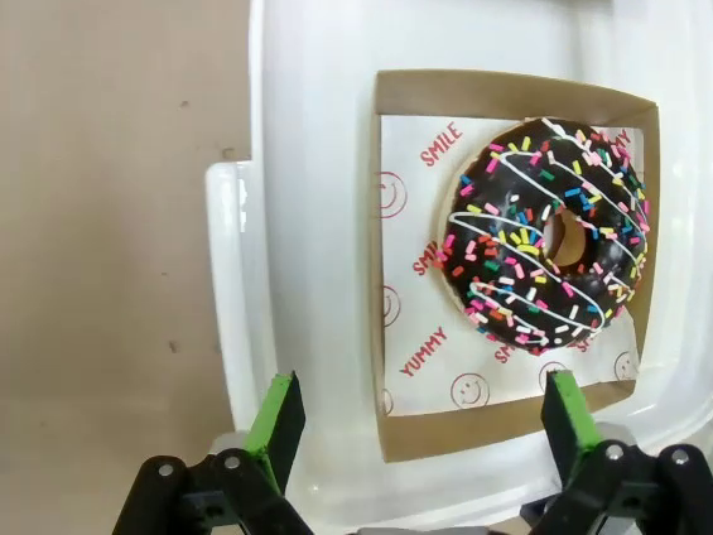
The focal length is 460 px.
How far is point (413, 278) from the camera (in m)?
0.175
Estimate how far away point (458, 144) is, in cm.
17.4
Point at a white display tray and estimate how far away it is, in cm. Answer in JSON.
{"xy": [346, 10], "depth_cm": 15.6}
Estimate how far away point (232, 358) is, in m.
0.148
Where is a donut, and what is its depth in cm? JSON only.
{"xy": [553, 169], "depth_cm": 15.4}
